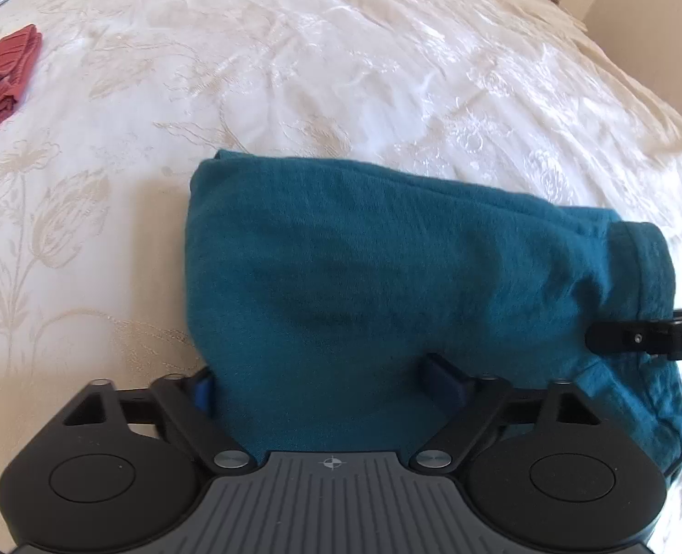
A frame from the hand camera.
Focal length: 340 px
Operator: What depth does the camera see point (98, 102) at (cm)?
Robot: 17.4
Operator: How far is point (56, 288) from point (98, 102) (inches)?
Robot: 5.6
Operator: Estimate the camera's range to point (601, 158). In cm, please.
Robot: 27.4
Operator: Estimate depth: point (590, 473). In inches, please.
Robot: 1.8
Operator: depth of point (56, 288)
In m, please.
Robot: 0.123
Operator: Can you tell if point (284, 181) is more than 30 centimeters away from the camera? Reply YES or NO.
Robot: NO
